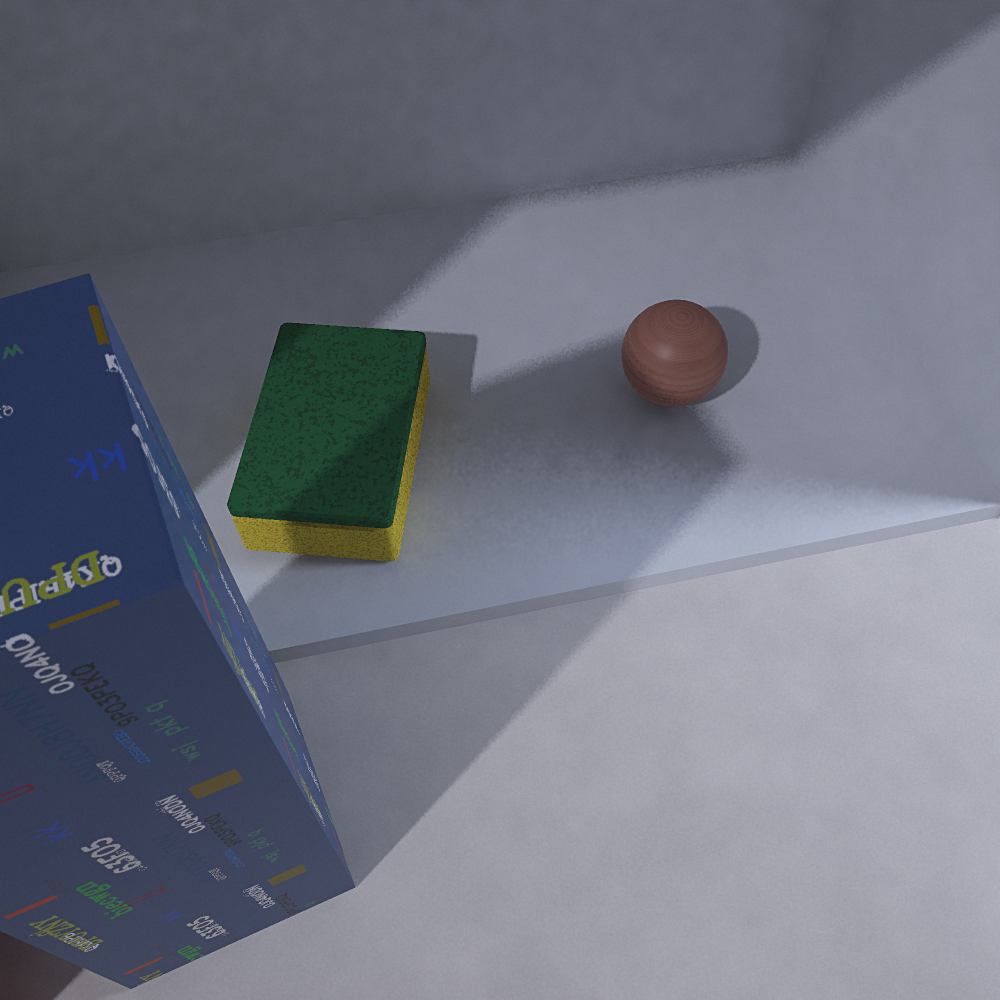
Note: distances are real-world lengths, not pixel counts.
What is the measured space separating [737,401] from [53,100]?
30.4cm

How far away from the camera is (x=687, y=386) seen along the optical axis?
385 mm

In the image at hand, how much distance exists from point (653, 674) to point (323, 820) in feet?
0.44

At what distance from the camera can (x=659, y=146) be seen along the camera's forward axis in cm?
48.2

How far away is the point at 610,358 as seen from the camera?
42.7 centimetres

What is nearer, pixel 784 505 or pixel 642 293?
pixel 784 505

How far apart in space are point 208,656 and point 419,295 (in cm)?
30.6

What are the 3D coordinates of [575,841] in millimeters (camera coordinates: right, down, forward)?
(25, 112, 324)

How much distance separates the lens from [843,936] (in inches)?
12.09

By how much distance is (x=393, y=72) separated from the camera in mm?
419

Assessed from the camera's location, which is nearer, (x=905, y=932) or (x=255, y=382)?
(x=905, y=932)

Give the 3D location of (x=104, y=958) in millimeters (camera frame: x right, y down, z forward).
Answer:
(-107, 124, 267)

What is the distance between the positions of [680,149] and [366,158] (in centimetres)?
15.5

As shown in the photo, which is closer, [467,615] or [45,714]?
[45,714]

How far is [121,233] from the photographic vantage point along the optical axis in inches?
17.92

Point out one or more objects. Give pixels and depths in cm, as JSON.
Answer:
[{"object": "box", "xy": [131, 679], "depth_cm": 16.3}]

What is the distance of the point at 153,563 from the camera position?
0.488ft

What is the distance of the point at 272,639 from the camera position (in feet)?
1.16
